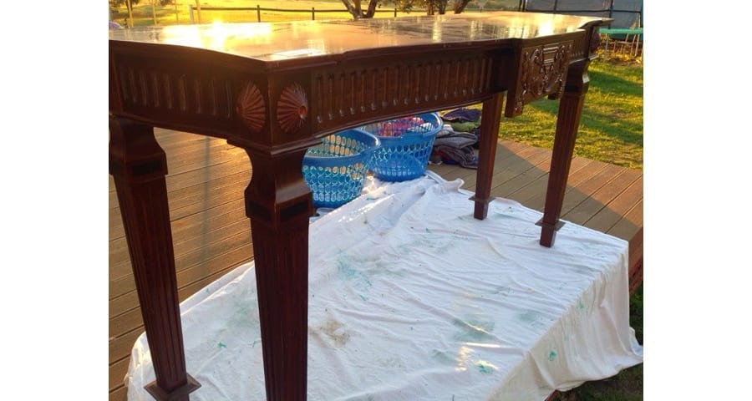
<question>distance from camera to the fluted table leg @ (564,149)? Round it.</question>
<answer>249 cm, roughly.</answer>
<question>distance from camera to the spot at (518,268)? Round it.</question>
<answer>247 cm, roughly.</answer>
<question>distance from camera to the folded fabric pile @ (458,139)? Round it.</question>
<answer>374 cm, roughly.</answer>
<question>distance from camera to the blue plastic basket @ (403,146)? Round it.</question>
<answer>318 cm, roughly.</answer>
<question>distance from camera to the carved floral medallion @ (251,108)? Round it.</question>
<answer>137 cm, roughly.</answer>
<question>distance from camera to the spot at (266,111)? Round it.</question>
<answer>137 cm, roughly.</answer>
